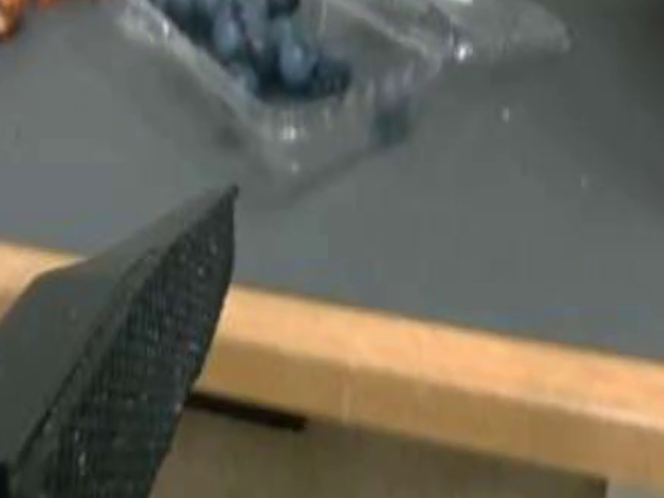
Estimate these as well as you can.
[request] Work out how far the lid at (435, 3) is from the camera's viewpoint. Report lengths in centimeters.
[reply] About 42.4 cm.
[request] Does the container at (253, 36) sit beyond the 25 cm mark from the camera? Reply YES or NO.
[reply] YES.
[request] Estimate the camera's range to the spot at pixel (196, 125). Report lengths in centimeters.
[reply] About 38.4 cm.
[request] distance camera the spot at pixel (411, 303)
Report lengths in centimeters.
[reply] About 28.1 cm.
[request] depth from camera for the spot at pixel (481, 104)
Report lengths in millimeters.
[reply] About 384 mm.
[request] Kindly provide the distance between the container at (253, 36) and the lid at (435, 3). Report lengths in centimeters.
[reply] About 10.8 cm.
